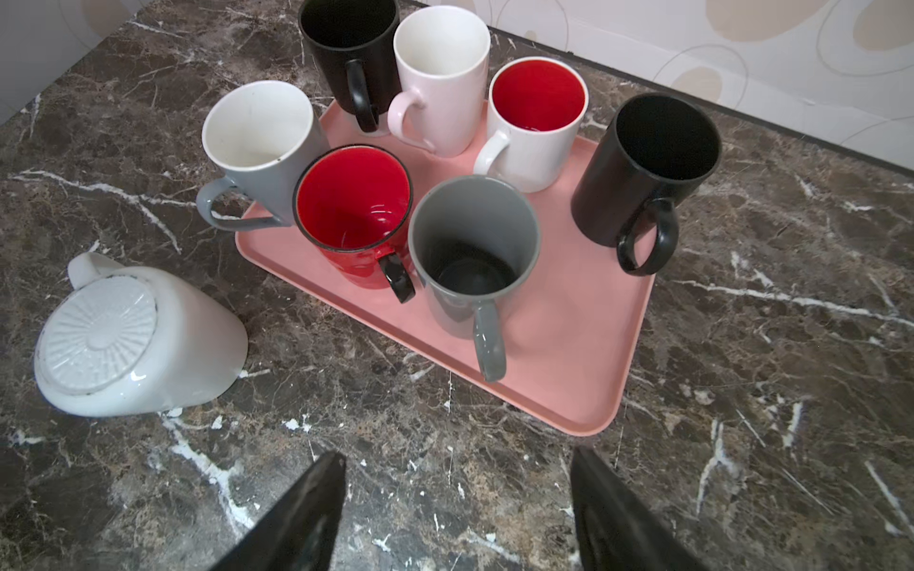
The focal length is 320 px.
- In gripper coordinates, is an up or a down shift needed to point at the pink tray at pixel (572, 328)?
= down
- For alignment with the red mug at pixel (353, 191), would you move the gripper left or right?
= left
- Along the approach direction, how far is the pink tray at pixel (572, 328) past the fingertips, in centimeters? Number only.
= 17.9
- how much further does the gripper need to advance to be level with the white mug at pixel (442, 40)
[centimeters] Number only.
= 28.7
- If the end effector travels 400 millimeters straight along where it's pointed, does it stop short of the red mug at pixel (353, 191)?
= no
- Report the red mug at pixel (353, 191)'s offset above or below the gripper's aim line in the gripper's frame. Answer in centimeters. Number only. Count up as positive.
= 3.1
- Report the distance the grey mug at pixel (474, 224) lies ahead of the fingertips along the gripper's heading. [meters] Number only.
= 0.174
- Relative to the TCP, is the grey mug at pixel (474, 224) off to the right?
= yes
